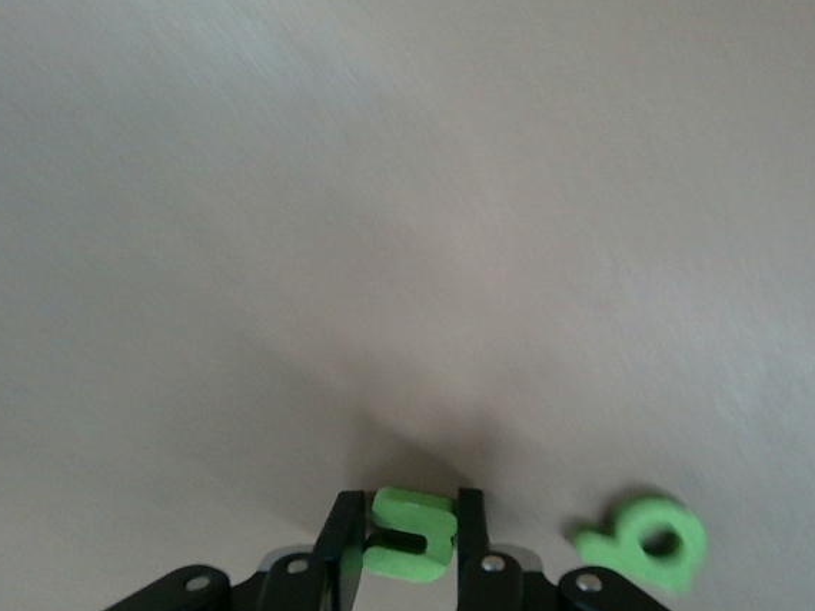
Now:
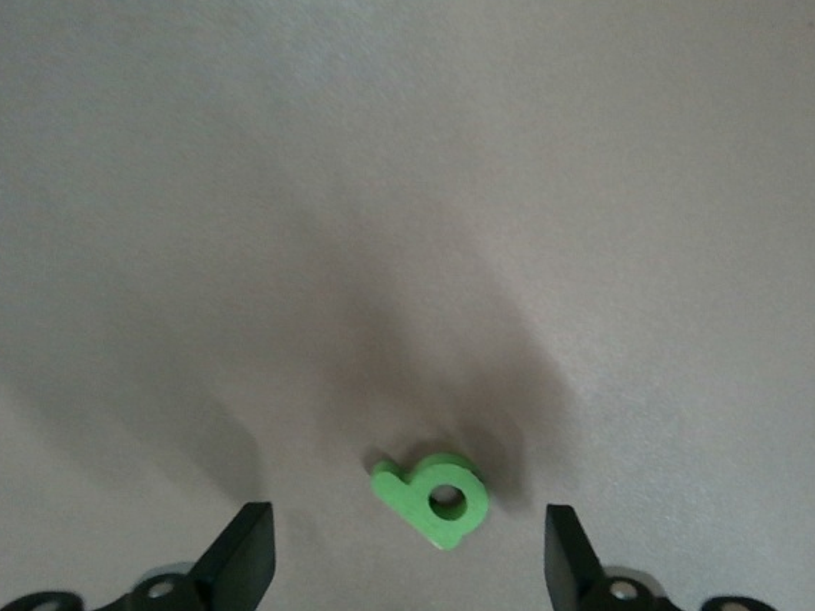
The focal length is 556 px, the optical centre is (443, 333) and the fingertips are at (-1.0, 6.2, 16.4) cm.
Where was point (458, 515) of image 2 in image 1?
[677, 555]
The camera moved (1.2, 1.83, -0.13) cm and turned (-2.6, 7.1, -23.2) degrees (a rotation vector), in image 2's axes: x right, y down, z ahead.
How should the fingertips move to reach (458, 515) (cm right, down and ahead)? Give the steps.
In image 1: (677, 555)
Lens distortion: small
Corrected for the turn = (677, 555) rotated by (2.6, -7.1, 23.2) degrees = (503, 577)
Shift in y = 577 - 515 = 62 px
Pixels from centre = 577 - 333 = 244 px
Depth = (focal length · move down - pixels from centre · move ahead) / shift = (556 · 1.83 - 244 · (-0.13)) / 62 = (1017.48 - (-31.72)) / 62 = 1049.2 / 62 = 16.9 cm
Right of the camera = (x - centre x) · depth / focal length = (458 - 443) · 16.9 / 556 = 0.5 cm
Down from the camera = (y - centre y) · depth / focal length = (515 - 333) · 16.9 / 556 = 5.5 cm
Offset = (right, down, depth) - fingertips = (0.5, 5.5, 16.9) - (-1.0, 6.2, 16.4) = (1.5, -0.7, 0.5) cm
Between the fingers? maybe
